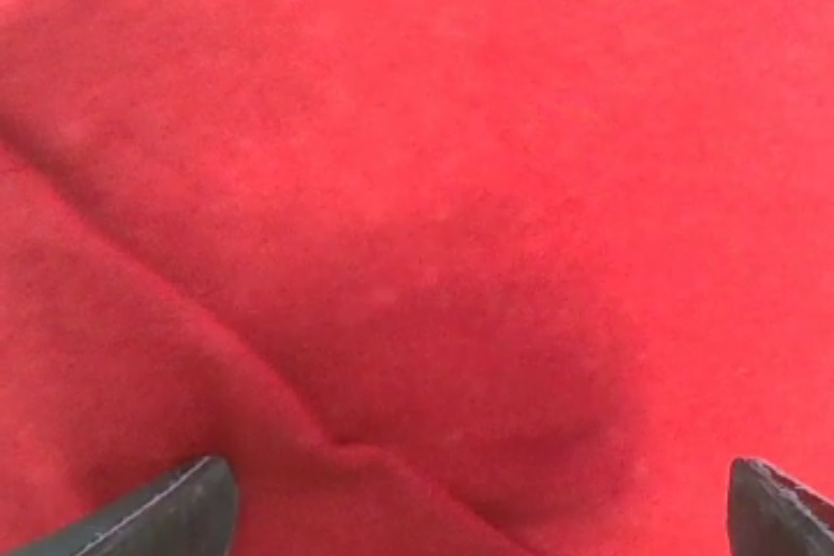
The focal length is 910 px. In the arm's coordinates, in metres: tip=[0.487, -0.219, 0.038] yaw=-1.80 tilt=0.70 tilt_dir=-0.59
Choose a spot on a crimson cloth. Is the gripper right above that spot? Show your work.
Crimson cloth: pixel (478, 151)
Spot straight below the gripper: (452, 441)
Error right in the image: about 0.005 m
Error up in the image: about 0.052 m
Image right, in the arm's axes = (cos(yaw), sin(yaw)) = (cos(-1.80), sin(-1.80)) = (-0.227, -0.974)
Image up, in the arm's axes = (-sin(yaw), cos(yaw)) = (0.974, -0.227)
Move = error right * image right + error up * image up = 0.005 * (-0.227, -0.974) + 0.052 * (0.974, -0.227) = (0.050, -0.017) m
New position = tip + move = (0.487, -0.219) + (0.050, -0.017) = (0.537, -0.236) m
Distance to move = sqrt(0.050^2 + (-0.017)^2) = 0.053 m
Lined up (within 0.02 m)? 0.053 >= 0.02, so no
